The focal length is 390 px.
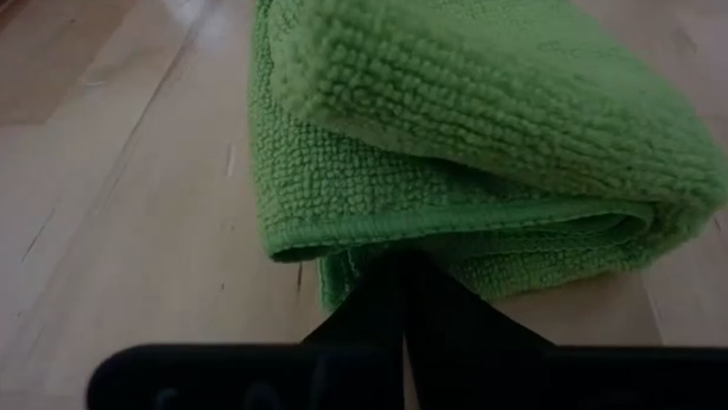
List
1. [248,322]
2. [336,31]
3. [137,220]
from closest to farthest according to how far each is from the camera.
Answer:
1. [336,31]
2. [248,322]
3. [137,220]

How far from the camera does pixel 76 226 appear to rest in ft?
0.46

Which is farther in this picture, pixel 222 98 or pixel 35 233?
pixel 222 98

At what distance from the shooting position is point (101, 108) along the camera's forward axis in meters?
0.18

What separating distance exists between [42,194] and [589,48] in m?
0.19

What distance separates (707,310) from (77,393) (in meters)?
0.17

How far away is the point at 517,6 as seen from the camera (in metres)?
0.10

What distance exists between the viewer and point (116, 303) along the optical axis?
0.12 metres

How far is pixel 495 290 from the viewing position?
10.6 centimetres

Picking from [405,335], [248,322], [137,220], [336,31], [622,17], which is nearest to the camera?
[336,31]

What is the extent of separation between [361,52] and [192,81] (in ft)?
0.48

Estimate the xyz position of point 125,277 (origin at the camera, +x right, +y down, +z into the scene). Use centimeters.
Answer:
(-7.8, 2.4, 12.7)

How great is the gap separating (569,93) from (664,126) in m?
0.02

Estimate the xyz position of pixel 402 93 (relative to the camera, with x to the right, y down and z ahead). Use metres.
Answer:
(0.007, -0.019, 0.066)

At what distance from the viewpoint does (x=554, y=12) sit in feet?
0.34

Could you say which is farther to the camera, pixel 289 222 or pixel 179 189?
pixel 179 189

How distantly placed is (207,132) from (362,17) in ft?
0.39

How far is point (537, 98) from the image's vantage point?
7.0 cm

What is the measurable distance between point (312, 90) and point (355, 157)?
0.79 inches

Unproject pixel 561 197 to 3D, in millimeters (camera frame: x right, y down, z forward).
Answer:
(43, -2, 82)

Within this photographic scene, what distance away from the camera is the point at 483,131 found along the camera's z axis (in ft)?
0.23

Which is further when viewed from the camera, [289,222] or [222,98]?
[222,98]

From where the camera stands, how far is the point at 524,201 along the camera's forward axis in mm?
82
